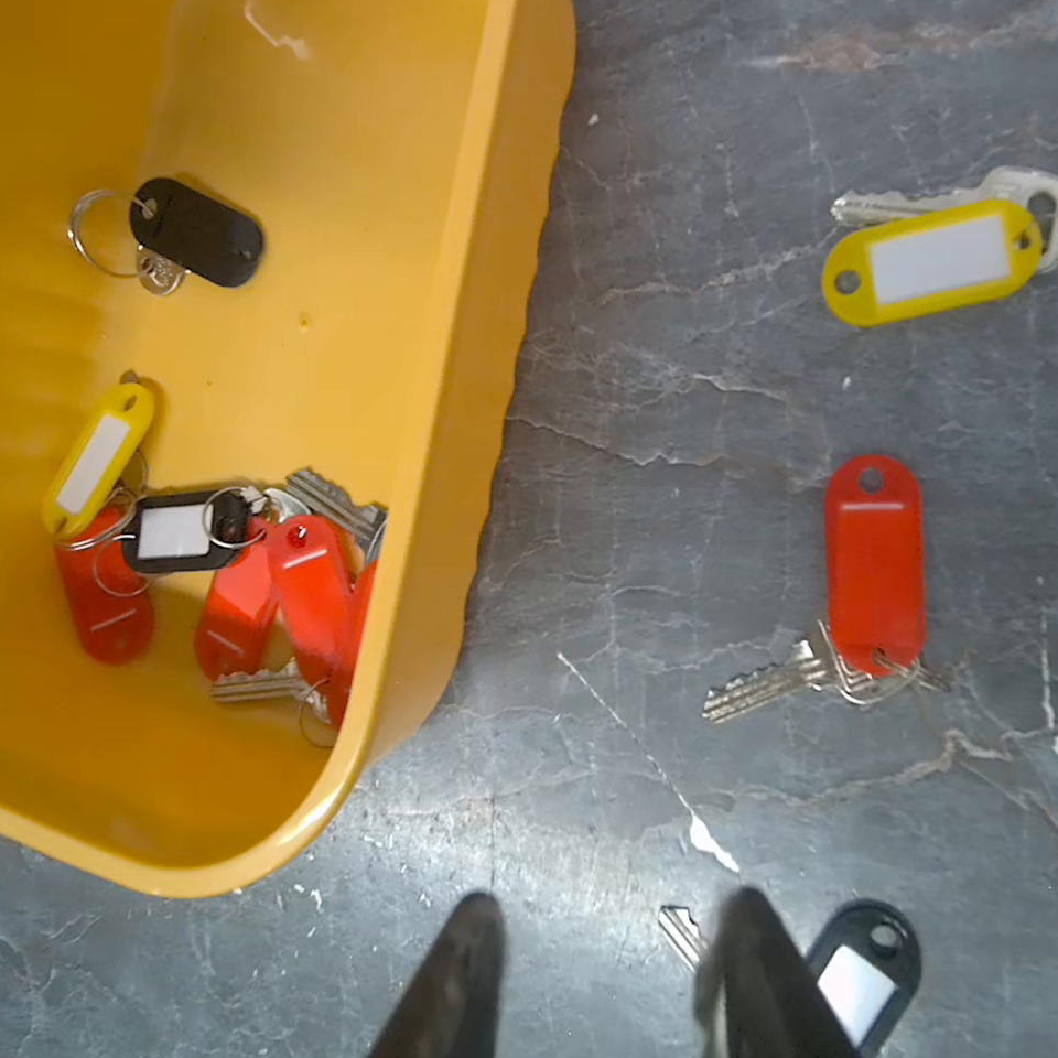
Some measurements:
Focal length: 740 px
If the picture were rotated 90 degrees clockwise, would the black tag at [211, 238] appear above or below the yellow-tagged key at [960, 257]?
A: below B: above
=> B: above
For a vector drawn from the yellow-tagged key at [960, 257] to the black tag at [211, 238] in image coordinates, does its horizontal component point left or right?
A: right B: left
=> B: left
